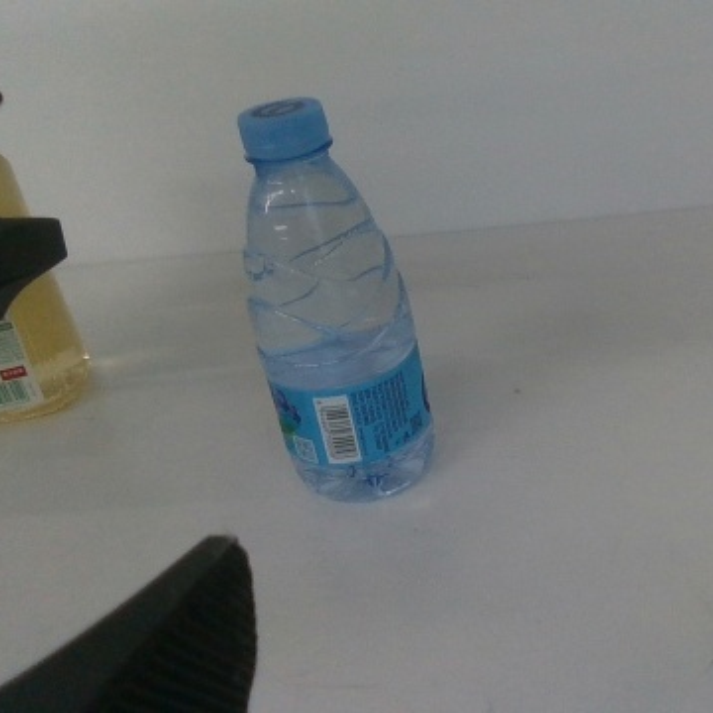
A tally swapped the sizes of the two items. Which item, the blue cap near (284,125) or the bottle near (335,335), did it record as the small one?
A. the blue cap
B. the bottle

B

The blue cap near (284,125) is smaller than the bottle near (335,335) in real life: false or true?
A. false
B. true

B

